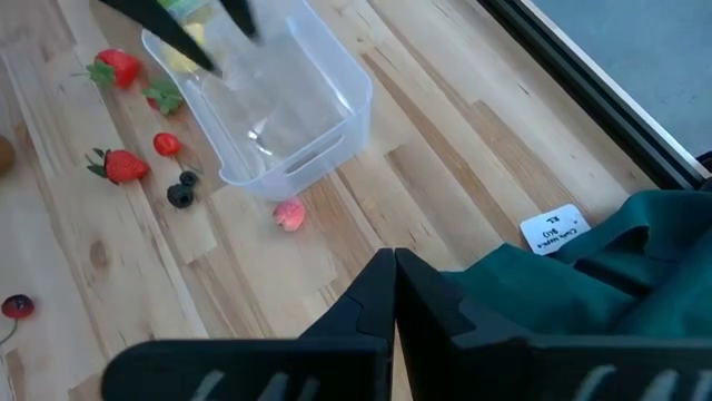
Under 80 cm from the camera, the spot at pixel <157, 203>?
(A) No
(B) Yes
(B)
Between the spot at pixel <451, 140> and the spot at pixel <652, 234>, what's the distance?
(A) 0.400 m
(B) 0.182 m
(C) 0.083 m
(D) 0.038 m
(B)
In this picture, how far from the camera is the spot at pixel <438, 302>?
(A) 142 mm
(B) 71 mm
(B)
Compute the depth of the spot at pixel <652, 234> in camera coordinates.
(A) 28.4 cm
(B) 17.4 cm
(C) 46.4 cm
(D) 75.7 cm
(A)
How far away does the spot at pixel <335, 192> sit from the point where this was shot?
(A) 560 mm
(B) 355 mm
(B)
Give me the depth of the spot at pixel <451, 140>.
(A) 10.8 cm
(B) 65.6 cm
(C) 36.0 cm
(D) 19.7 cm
(C)
